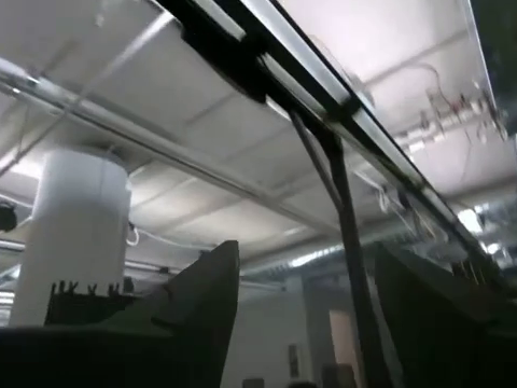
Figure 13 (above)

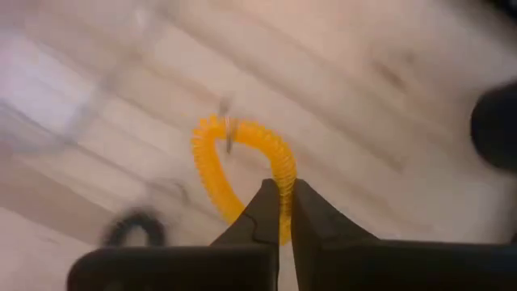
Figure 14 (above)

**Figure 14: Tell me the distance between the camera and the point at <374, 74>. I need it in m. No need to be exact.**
0.2 m

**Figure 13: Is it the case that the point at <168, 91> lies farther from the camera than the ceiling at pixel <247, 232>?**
No

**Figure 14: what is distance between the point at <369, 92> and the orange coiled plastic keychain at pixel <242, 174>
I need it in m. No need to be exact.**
0.1 m

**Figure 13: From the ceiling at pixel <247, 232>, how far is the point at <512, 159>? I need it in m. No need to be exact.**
3.0 m

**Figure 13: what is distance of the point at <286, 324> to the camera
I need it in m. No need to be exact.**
5.5 m

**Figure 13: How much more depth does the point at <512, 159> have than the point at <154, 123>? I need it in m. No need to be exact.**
0.7 m

